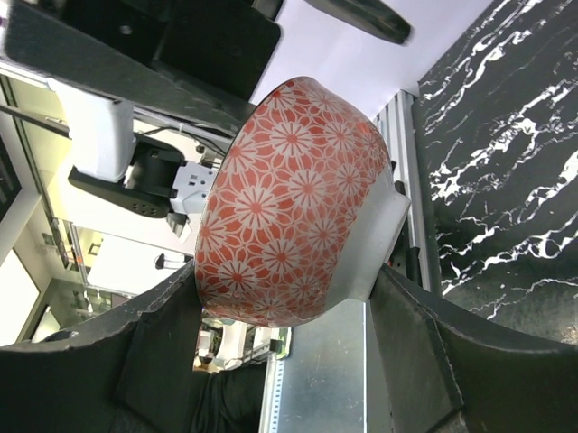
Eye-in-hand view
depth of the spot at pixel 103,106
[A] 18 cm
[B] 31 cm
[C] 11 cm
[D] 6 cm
B
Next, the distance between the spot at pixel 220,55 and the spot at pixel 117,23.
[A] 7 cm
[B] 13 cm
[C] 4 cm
C
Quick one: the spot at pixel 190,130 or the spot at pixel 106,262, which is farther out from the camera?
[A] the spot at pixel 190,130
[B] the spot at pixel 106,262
B
